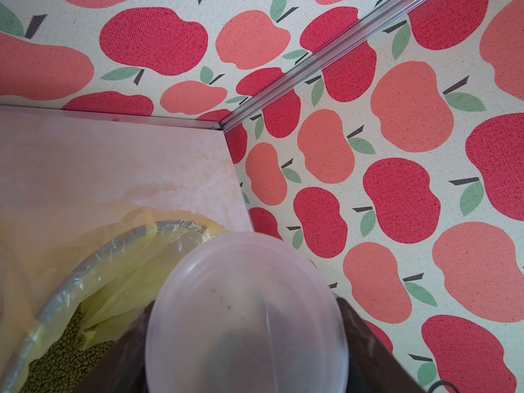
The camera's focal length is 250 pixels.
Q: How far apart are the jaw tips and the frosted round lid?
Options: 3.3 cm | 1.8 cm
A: 1.8 cm
